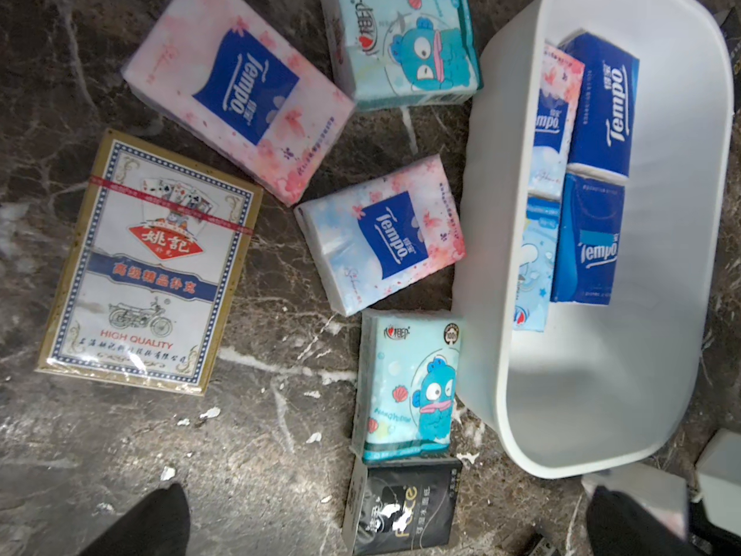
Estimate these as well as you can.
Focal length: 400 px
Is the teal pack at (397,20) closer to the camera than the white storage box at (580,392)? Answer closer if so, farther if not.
closer

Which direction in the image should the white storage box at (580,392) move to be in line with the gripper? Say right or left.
left

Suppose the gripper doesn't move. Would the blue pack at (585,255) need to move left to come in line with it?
yes

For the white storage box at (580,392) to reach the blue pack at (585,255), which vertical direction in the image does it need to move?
up

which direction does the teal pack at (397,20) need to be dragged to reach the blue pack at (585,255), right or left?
right

